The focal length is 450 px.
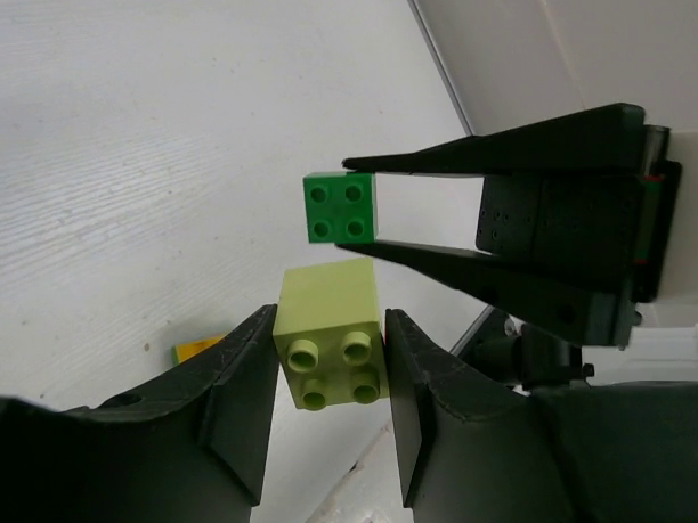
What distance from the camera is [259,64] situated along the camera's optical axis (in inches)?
18.05

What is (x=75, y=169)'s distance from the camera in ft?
1.07

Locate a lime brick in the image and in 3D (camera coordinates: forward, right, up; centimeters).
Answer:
[325, 313], at (13.3, -0.7, -1.6)

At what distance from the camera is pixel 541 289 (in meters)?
0.17

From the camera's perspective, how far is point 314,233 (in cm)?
21.0

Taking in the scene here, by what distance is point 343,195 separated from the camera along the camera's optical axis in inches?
8.00

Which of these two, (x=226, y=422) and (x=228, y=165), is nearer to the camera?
(x=226, y=422)

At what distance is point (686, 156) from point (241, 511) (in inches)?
6.74

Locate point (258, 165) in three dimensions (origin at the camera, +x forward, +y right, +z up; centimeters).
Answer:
(43.2, -8.8, 9.2)

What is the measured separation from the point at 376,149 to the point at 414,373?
1.619 feet

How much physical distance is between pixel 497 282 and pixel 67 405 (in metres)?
0.29

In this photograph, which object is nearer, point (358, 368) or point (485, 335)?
point (358, 368)

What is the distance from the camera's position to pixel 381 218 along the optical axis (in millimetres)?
534

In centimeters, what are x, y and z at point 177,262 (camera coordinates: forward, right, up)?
(36.1, -13.9, -0.1)

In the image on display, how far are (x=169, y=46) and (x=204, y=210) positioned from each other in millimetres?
151

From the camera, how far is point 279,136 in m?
0.46

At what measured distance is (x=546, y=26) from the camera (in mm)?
638

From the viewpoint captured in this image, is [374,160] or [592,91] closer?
[374,160]
